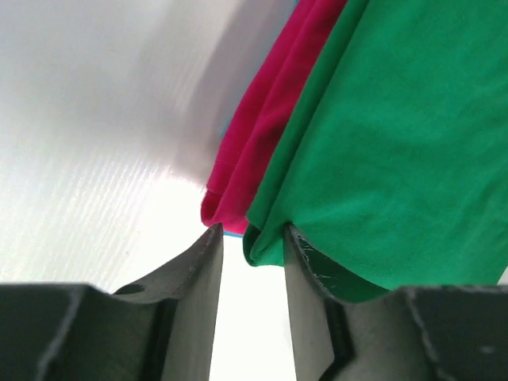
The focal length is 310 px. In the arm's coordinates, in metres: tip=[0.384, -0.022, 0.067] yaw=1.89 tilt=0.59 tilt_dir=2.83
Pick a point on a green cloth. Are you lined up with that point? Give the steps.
Green cloth: at (386, 171)
Spot straight below the gripper: (254, 224)
Offset right in the picture ≈ 0.088 m
Offset up in the picture ≈ 0.011 m
Picture right, in the arm's axes = (cos(yaw), sin(yaw)) = (cos(1.89), sin(1.89)) = (-0.314, 0.949)
Picture up, in the arm's axes = (-sin(yaw), cos(yaw)) = (-0.949, -0.314)
Move = offset right · picture right + offset up · picture up = 0.088 · (-0.314, 0.949) + 0.011 · (-0.949, -0.314) = (-0.038, 0.080) m
Target = tip + move = (0.384, -0.022) + (-0.038, 0.080) = (0.346, 0.058) m
Distance to move = √((-0.038)² + 0.080²) = 0.089 m
Lined up (within 0.02 m)? 0.089 ≥ 0.02, so no
